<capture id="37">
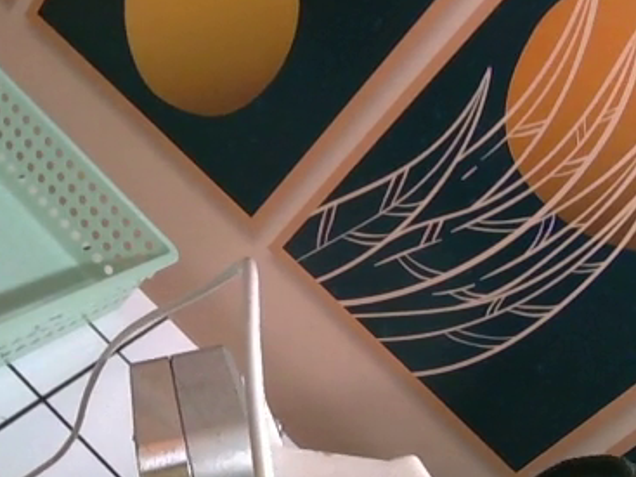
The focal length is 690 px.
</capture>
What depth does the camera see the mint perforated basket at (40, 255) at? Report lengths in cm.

Roughly 57.9 centimetres.

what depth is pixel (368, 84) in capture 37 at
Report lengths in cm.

Its depth is about 62.0 centimetres.

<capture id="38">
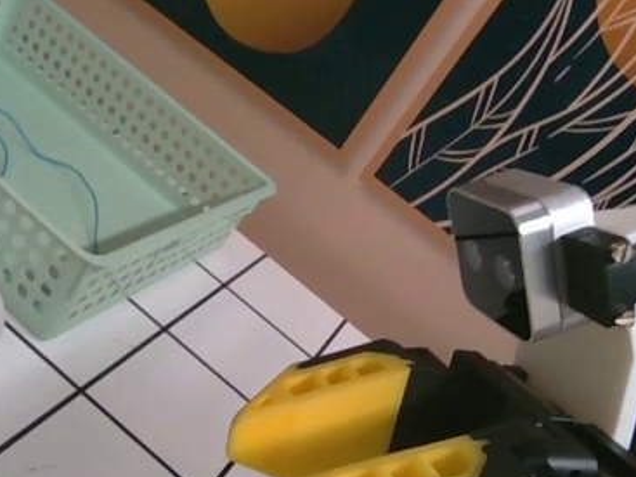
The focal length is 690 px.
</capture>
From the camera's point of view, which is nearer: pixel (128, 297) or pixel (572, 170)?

The closer one is pixel (128, 297).

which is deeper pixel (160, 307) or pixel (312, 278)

Pixel (312, 278) sits farther back.

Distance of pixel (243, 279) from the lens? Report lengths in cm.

It's roughly 61.3 centimetres from the lens.

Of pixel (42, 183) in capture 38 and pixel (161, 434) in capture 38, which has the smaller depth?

Pixel (161, 434) in capture 38, it seems.

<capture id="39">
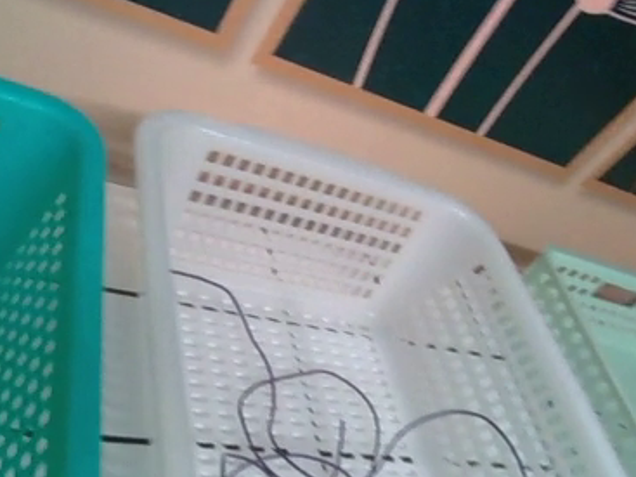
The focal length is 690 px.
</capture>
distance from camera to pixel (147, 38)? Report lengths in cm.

I'd say 44.8 centimetres.

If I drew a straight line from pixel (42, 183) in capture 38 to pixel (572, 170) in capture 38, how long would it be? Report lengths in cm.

Straight line: 45.4 centimetres.

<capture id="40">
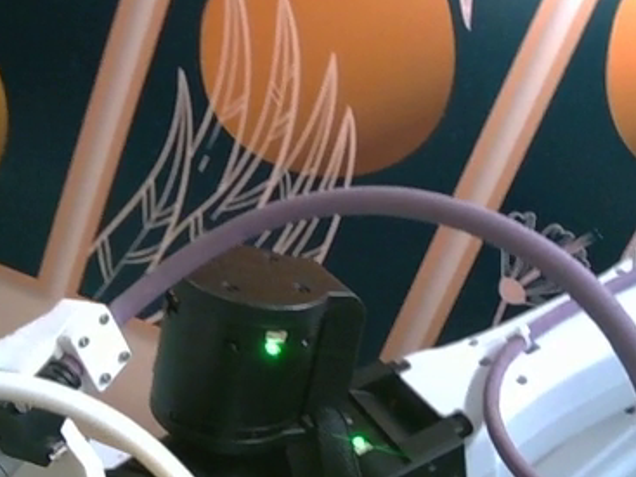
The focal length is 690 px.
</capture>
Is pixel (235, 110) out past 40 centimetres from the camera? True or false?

true

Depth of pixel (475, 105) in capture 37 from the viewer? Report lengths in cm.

About 59.9 centimetres from the camera.

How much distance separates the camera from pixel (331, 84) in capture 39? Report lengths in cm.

Pixel (331, 84) in capture 39 sits about 51.0 centimetres away.

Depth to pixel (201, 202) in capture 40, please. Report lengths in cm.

Roughly 65.8 centimetres from the viewpoint.

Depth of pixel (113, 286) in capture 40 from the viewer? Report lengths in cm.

That's 67.4 centimetres.

